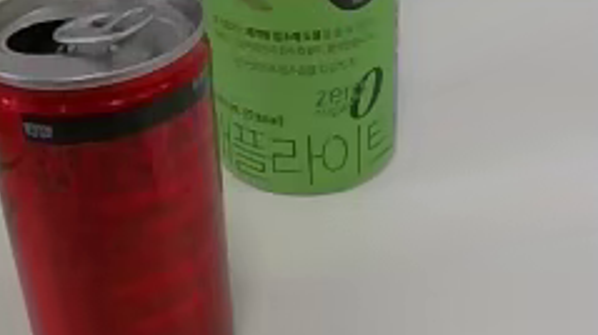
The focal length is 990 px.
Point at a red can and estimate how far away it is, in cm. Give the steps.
Location: (106, 206)
Endpoints: (6, 223), (222, 182)
Apparent size = √((222 − 6)² + (223 − 182)²) = 220 px
Actual size ≈ 5.0 cm
Distance = focal length × actual size / apparent size = 990 × 5.0 / 220 = 22.5 cm
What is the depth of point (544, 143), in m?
0.35
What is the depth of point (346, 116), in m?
0.31
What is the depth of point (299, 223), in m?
0.32
